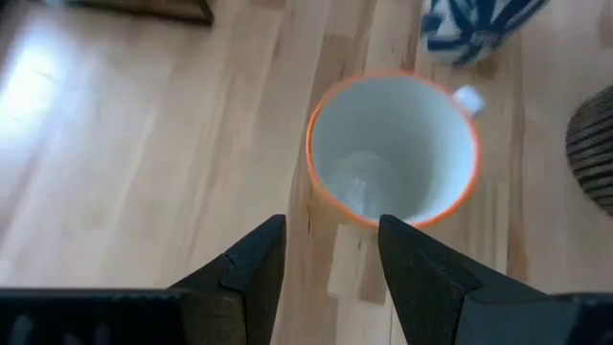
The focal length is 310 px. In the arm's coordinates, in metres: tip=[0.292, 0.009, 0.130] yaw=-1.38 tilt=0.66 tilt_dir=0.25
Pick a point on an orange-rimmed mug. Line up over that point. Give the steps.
Orange-rimmed mug: pixel (393, 140)
Going straight down, the gripper lands at: (331, 255)
Offset right in the image ≈ 0.046 m
Offset up in the image ≈ 0.078 m
Image right, in the arm's axes = (cos(yaw), sin(yaw)) = (cos(-1.38), sin(-1.38)) = (0.190, -0.982)
Image up, in the arm's axes = (-sin(yaw), cos(yaw)) = (0.982, 0.190)
Move = offset right × image right + offset up × image up = 0.046 × (0.190, -0.982) + 0.078 × (0.982, 0.190) = (0.085, -0.030) m
Target = tip + move = (0.292, 0.009) + (0.085, -0.030) = (0.377, -0.021) m
Distance to move = √(0.085² + (-0.030)²) = 0.090 m
Lined up before moving (within 0.02 m)? 0.090 ≥ 0.02, so no
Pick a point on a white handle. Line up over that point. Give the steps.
White handle: pixel (466, 96)
Going straight down, the gripper lands at: (331, 255)
Offset right in the image ≈ 0.077 m
Offset up in the image ≈ 0.082 m
Image right, in the arm's axes = (cos(yaw), sin(yaw)) = (cos(-1.38), sin(-1.38)) = (0.190, -0.982)
Image up, in the arm's axes = (-sin(yaw), cos(yaw)) = (0.982, 0.190)
Move = offset right × image right + offset up × image up = 0.077 × (0.190, -0.982) + 0.082 × (0.982, 0.190) = (0.095, -0.060) m
Target = tip + move = (0.292, 0.009) + (0.095, -0.060) = (0.387, -0.051) m
Distance to move = √(0.095² + (-0.060)²) = 0.112 m
Lined up before moving (within 0.02 m)? 0.112 ≥ 0.02, so no
